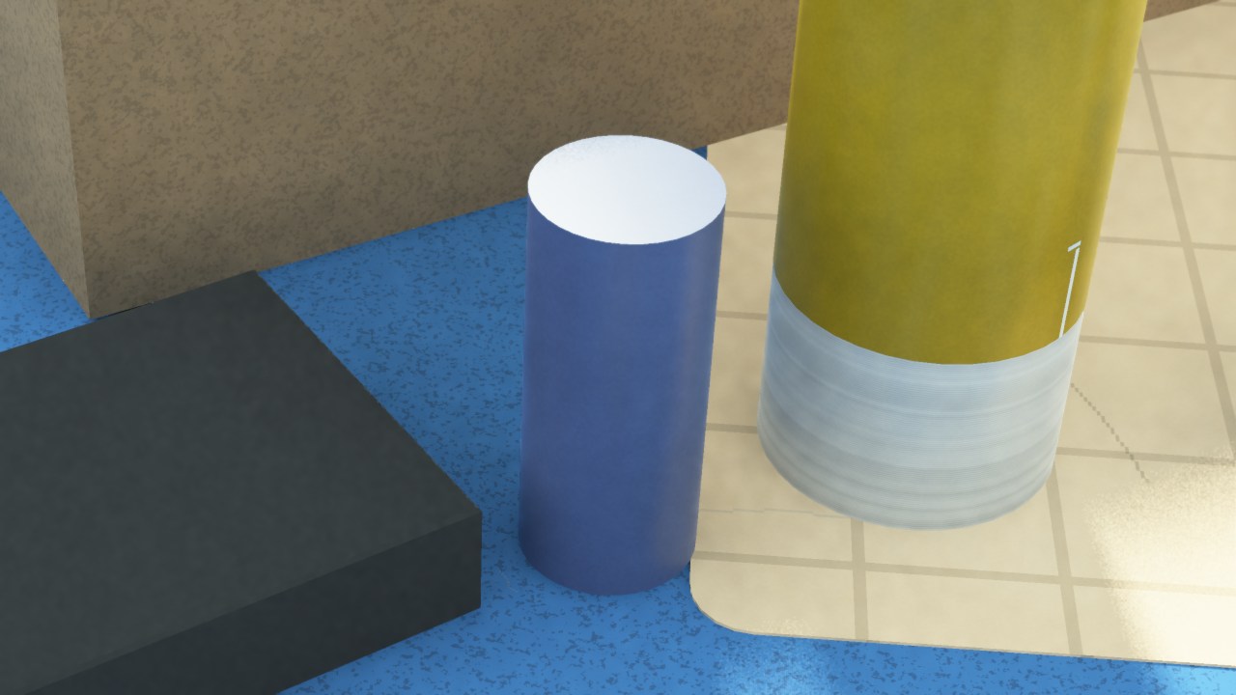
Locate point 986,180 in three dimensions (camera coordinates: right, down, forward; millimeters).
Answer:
(63, -29, 412)

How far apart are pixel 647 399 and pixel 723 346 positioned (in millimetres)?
92

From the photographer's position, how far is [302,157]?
0.506 m

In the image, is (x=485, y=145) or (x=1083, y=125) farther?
(x=485, y=145)

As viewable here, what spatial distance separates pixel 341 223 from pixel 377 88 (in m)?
0.033

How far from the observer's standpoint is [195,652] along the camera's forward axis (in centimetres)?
39.9

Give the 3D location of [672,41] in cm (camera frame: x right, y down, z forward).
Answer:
(1.2, -6.9, 54.3)

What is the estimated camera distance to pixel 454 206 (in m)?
0.536

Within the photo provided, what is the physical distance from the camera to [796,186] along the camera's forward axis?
0.436 metres

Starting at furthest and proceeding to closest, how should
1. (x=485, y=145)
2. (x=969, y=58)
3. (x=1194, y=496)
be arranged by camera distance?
(x=485, y=145)
(x=1194, y=496)
(x=969, y=58)

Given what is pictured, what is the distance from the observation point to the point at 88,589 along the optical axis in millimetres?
401

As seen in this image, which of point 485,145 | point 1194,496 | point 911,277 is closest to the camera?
point 911,277

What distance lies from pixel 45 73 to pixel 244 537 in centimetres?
11.9

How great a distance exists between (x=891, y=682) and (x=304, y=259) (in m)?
0.170

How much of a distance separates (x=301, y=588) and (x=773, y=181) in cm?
19.1

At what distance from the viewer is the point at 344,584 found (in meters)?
0.412

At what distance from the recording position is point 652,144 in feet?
1.374

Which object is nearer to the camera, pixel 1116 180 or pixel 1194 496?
pixel 1194 496

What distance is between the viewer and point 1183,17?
2.061ft

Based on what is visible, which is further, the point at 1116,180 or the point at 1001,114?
the point at 1116,180

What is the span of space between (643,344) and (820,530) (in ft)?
0.233

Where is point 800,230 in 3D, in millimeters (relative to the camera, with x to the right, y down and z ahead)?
(33, -21, 438)

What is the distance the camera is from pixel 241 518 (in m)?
0.417
